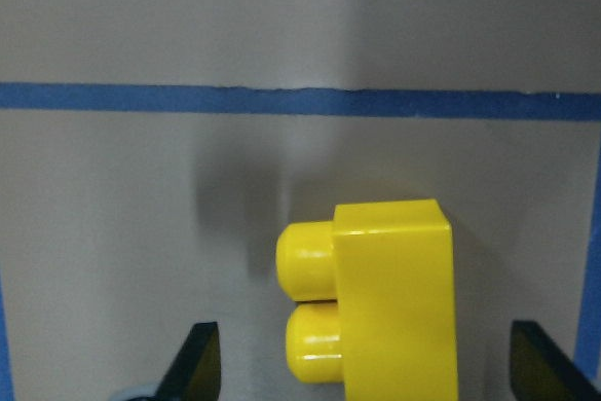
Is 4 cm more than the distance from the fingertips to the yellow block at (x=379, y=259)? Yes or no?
yes

